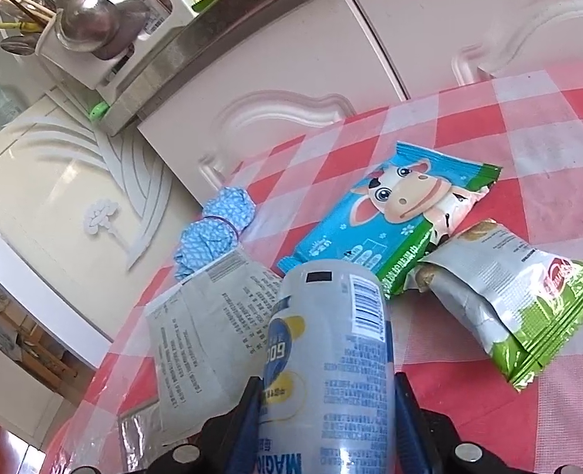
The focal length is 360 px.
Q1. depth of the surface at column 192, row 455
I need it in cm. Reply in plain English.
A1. The scene depth at the surface at column 192, row 455 is 7.2 centimeters.

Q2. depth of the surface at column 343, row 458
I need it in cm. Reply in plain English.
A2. The scene depth at the surface at column 343, row 458 is 7.6 centimeters.

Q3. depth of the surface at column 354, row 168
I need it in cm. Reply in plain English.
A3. The scene depth at the surface at column 354, row 168 is 29.0 centimeters.

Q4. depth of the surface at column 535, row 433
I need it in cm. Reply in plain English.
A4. The scene depth at the surface at column 535, row 433 is 8.2 centimeters.

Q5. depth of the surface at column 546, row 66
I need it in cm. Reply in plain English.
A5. The scene depth at the surface at column 546, row 66 is 25.1 centimeters.

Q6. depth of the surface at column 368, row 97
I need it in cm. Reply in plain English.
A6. The scene depth at the surface at column 368, row 97 is 37.6 centimeters.

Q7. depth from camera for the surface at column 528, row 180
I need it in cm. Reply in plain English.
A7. The camera is separated from the surface at column 528, row 180 by 16.6 centimeters.

